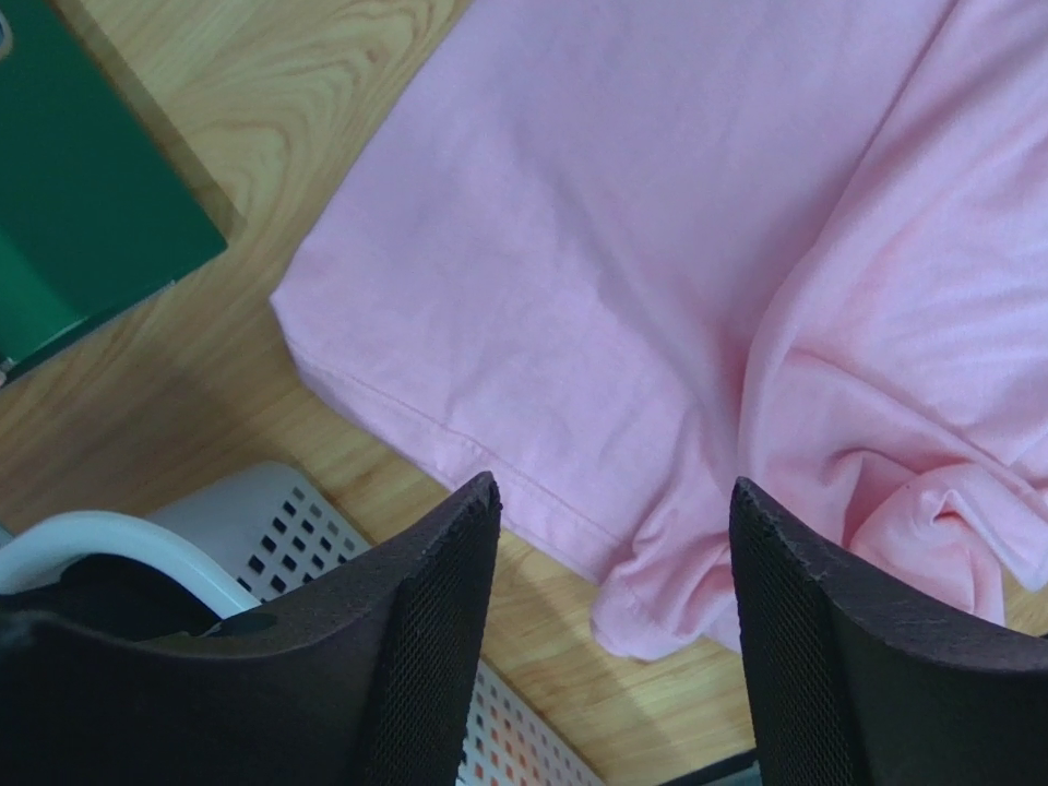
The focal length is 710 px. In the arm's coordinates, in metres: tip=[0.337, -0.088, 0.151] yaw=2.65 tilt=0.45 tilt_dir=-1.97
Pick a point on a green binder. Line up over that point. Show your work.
Green binder: at (60, 225)
Where the gripper would land: (632, 299)
Gap right in the image ~ -0.167 m
Gap up in the image ~ 0.039 m
Image right, in the arm's axes = (cos(yaw), sin(yaw)) = (cos(2.65), sin(2.65)) = (-0.882, 0.472)
Image up, in the arm's axes = (-sin(yaw), cos(yaw)) = (-0.472, -0.882)
Move = gap right * image right + gap up * image up = -0.167 * (-0.882, 0.472) + 0.039 * (-0.472, -0.882) = (0.129, -0.113) m
Goal = tip + move = (0.337, -0.088) + (0.129, -0.113) = (0.466, -0.201) m
Distance to move = sqrt(0.129**2 + (-0.113)**2) = 0.171 m
Lined up before moving (within 0.02 m)? 0.171 >= 0.02, so no
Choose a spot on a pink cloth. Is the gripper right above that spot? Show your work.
Pink cloth: at (860, 249)
Where the gripper would land: (632, 299)
Gap right in the image ~ 0.080 m
Gap up in the image ~ 0.026 m
Image right, in the arm's axes = (cos(yaw), sin(yaw)) = (cos(2.65), sin(2.65)) = (-0.882, 0.472)
Image up, in the arm's axes = (-sin(yaw), cos(yaw)) = (-0.472, -0.882)
Move = gap right * image right + gap up * image up = 0.080 * (-0.882, 0.472) + 0.026 * (-0.472, -0.882) = (-0.083, 0.015) m
Goal = tip + move = (0.337, -0.088) + (-0.083, 0.015) = (0.254, -0.073) m
Distance to move = sqrt((-0.083)**2 + 0.015**2) = 0.084 m
Lined up (within 0.02 m)? 0.084 >= 0.02, so no
